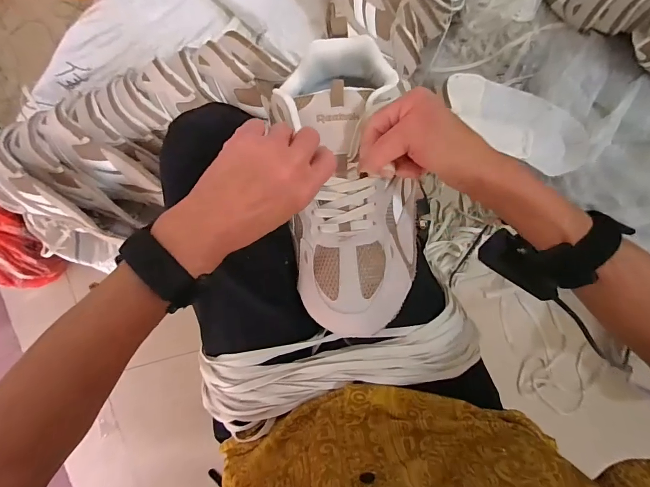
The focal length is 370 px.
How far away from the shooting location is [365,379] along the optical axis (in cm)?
36.3

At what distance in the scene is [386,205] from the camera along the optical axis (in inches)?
13.66

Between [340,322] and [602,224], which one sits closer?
[602,224]

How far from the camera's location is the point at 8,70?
751 mm

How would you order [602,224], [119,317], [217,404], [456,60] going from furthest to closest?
1. [456,60]
2. [217,404]
3. [602,224]
4. [119,317]

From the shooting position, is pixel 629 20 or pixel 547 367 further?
pixel 547 367

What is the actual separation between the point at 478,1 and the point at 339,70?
1.354 ft

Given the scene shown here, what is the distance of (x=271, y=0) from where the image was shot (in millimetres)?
630

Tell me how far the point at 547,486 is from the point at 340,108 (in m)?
0.333

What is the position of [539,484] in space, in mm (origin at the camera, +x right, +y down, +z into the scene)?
(153, 173, 262)

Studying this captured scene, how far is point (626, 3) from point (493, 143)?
254mm

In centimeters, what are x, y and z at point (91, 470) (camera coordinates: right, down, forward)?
(-48.5, 47.4, 76.7)

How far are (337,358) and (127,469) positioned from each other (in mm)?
709

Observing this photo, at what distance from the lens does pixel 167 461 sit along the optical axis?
32.57 inches

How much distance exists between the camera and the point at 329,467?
0.936 ft

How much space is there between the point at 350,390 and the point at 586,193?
0.555 metres

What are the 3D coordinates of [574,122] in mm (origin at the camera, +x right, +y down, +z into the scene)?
(417, -203, 611)

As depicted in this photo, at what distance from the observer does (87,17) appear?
0.591 metres

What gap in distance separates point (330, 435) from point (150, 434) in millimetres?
676

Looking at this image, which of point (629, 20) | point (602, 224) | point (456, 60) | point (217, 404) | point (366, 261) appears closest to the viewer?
point (602, 224)

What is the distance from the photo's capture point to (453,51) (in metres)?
0.683

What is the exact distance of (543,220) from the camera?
25.9 cm

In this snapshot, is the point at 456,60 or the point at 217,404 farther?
the point at 456,60
